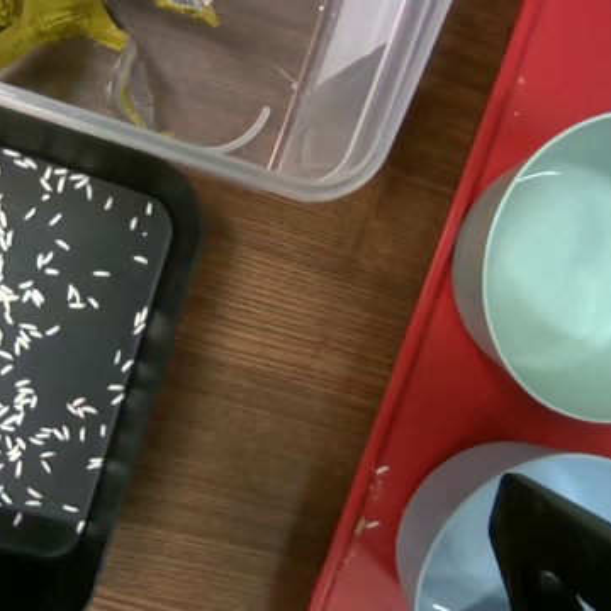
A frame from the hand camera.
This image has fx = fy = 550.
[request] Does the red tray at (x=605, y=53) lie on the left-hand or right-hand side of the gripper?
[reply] right
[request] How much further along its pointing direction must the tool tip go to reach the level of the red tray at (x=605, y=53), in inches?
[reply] 7.9 in
